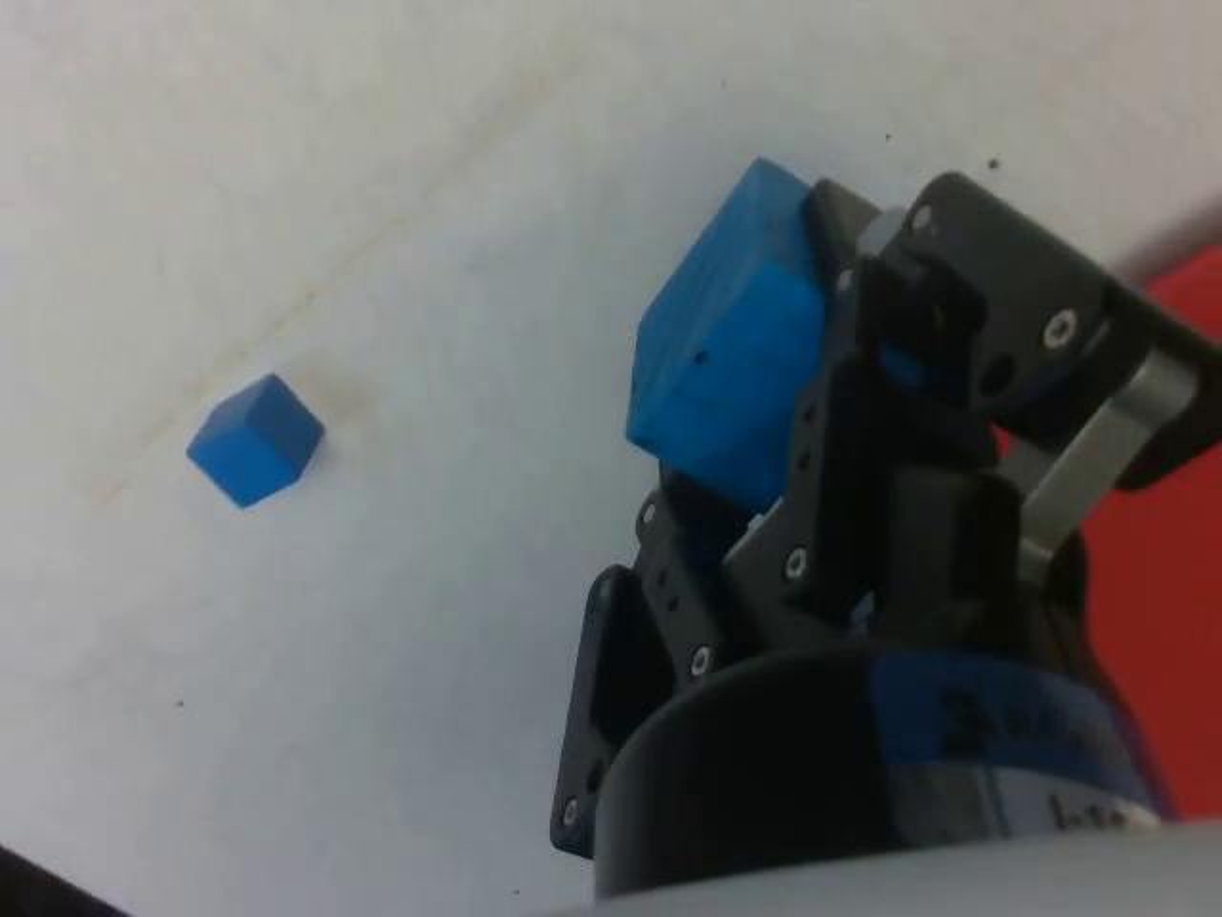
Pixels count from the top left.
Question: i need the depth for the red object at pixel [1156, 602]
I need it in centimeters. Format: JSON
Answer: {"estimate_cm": 42.9}

